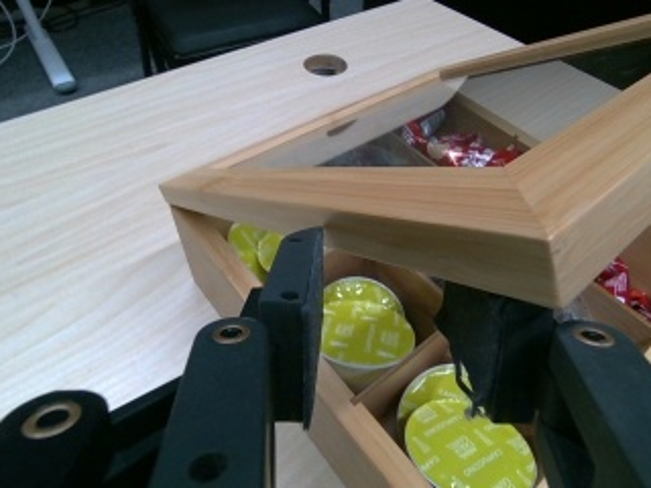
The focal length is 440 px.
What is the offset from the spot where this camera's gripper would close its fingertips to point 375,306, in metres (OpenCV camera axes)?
(0.011, 0.025, 0.118)

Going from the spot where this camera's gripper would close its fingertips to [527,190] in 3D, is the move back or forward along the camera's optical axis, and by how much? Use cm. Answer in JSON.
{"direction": "back", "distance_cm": 3.4}

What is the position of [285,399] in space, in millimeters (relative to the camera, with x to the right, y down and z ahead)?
(-7, 27, 77)

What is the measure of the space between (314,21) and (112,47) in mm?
1098

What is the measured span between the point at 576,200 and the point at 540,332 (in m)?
0.023

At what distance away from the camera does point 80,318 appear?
11.27 inches

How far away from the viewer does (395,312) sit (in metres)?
0.228

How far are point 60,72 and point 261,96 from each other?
1483 millimetres

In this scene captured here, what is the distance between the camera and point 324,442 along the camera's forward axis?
218 mm

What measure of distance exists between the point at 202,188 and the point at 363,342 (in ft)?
0.341

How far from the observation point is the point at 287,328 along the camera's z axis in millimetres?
75

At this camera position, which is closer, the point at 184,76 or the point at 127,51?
the point at 184,76

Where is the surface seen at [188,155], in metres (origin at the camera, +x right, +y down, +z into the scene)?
(-0.119, -0.077, 0.392)

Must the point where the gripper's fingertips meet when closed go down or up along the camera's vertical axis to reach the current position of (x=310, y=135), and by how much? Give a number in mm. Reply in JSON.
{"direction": "up", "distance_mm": 78}

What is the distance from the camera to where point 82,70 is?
1.649 metres

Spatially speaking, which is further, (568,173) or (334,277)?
(334,277)

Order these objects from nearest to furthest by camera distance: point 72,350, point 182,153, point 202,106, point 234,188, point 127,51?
point 234,188
point 72,350
point 182,153
point 202,106
point 127,51

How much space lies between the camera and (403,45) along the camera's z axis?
0.539 m

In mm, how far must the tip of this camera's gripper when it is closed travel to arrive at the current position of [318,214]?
23

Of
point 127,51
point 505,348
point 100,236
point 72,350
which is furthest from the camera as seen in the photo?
point 127,51

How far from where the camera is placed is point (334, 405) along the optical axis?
0.180m

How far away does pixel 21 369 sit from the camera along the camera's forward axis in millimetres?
265

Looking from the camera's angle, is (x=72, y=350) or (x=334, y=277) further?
(x=72, y=350)

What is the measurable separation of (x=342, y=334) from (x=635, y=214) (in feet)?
0.473

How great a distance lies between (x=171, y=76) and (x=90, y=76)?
1400 millimetres

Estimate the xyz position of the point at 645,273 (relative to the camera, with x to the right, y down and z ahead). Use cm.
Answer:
(20.2, 1.9, 26.6)

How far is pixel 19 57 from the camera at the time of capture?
1.686 meters
